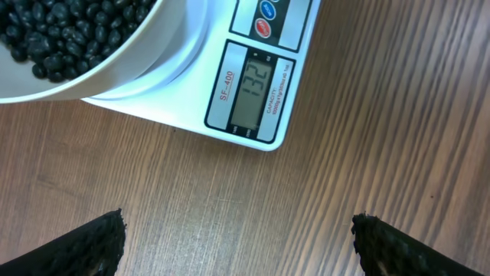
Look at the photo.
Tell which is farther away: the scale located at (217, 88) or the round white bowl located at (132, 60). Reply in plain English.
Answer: As for the scale located at (217, 88) and the round white bowl located at (132, 60), the farther away is the scale.
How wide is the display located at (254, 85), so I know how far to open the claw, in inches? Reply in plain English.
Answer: The width across the display located at (254, 85) works out to 0.8 inches.
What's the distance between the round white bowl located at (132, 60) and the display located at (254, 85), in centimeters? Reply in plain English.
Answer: The distance from the round white bowl located at (132, 60) to the display located at (254, 85) is 9.4 centimeters.
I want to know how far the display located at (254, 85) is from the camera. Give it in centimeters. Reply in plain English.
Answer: The display located at (254, 85) appears at a camera distance of 18.8 centimeters.
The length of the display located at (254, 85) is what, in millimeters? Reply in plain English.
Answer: Lengthwise, the display located at (254, 85) comes in at around 51 millimeters.
